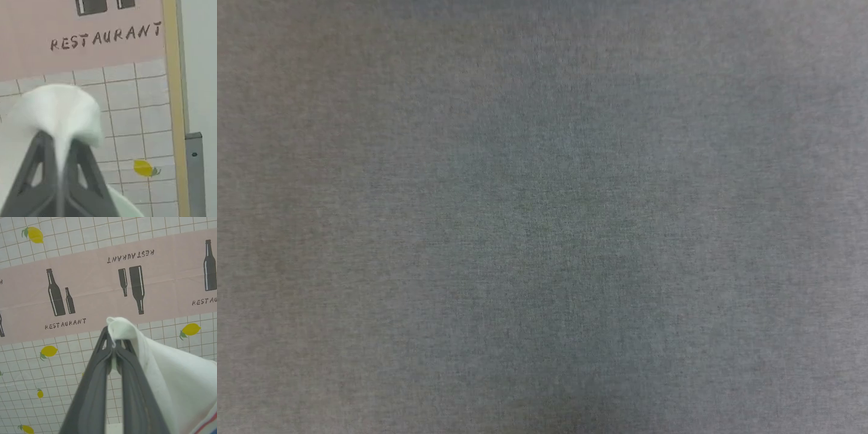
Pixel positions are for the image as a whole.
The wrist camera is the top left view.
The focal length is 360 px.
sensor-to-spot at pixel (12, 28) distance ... 56.5 cm
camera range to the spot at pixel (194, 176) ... 85.6 cm
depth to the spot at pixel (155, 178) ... 67.5 cm
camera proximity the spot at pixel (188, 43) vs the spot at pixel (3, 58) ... the spot at pixel (3, 58)
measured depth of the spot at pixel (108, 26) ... 56.3 cm
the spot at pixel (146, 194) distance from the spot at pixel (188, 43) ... 31.0 cm
